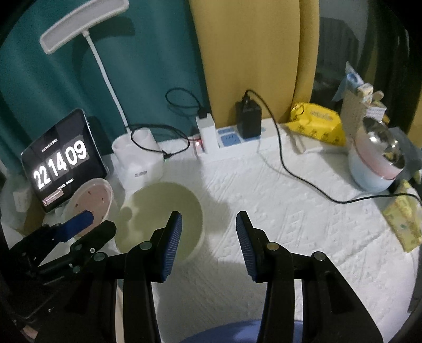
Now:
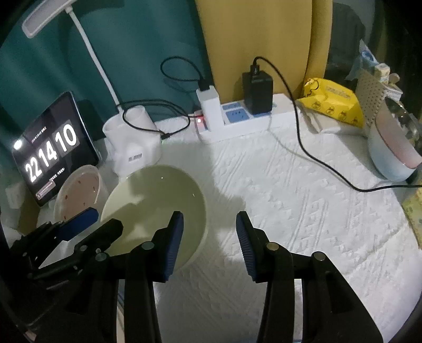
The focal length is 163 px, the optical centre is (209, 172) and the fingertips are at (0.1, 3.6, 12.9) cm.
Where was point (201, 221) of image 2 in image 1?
[198, 228]
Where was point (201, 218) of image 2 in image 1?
[199, 225]
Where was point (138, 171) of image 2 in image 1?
[143, 186]
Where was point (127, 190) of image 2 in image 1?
[133, 202]
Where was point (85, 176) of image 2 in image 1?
[95, 188]
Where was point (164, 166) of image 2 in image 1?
[167, 182]
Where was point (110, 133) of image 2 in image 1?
[118, 150]
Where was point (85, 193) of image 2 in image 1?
[95, 203]
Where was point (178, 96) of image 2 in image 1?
[179, 120]
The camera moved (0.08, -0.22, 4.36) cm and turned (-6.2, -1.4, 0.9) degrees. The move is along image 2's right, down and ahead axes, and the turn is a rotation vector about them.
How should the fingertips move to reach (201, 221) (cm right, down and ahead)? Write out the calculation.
In image 1: (198, 228)
Lens distortion: too large to triangulate
Depth by eye ≈ 13.8 cm
Right of the camera ≈ -0.7 cm
Down from the camera ≈ 4.3 cm
From the fingertips = (right, down, depth) − fingertips = (-0.7, 4.3, 13.8) − (0.1, 3.6, 12.9) = (-0.8, 0.7, 0.9) cm
Between the fingers? maybe
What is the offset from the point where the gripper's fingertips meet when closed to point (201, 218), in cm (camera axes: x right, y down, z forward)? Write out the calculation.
In image 1: (199, 225)
Lens distortion: too large to triangulate
Depth by eye ≈ 13.9 cm
Right of the camera = (x − centre x) × depth ÷ focal length = (201 − 209) × 13.9 ÷ 163 = -0.7 cm
Down from the camera = (y − centre y) × depth ÷ focal length = (218 − 172) × 13.9 ÷ 163 = 3.9 cm
From the fingertips = (right, down, depth) − fingertips = (-0.7, 3.9, 13.9) − (0.1, 3.6, 12.9) = (-0.8, 0.3, 1.0) cm
Between the fingers? maybe
